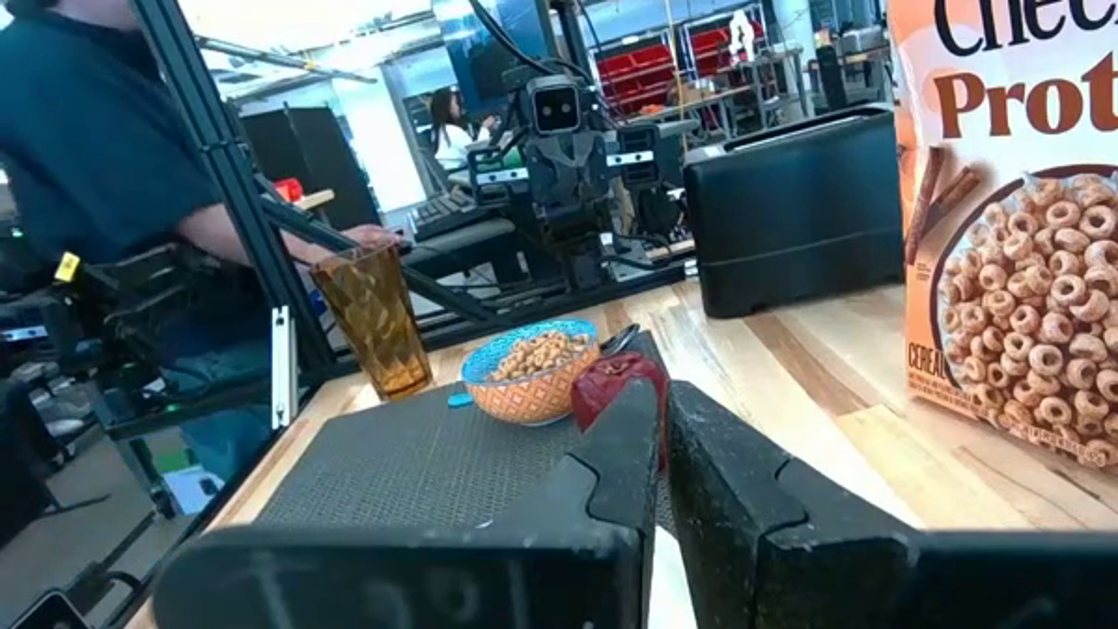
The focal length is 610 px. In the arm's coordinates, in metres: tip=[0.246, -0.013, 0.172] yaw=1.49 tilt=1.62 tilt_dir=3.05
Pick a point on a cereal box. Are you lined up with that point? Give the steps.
Cereal box: at (1048, 47)
Spot straight below the gripper: below the picture
Offset right in the picture ~ 0.219 m
Offset up in the picture ~ 0.214 m
Picture right, in the arm's axes = (cos(yaw), sin(yaw)) = (cos(1.49), sin(1.49)) = (0.081, 0.997)
Picture up, in the arm's axes = (-sin(yaw), cos(yaw)) = (-0.997, 0.081)
Move = offset right * picture right + offset up * picture up = 0.219 * (0.081, 0.997) + 0.214 * (-0.997, 0.081) = (-0.196, 0.236) m
New position = tip + move = (0.246, -0.013) + (-0.196, 0.236) = (0.050, 0.223) m
Length of the move = sqrt((-0.196)**2 + 0.236**2) = 0.307 m
Lined up (within 0.02 m)? 0.307 >= 0.02, so no
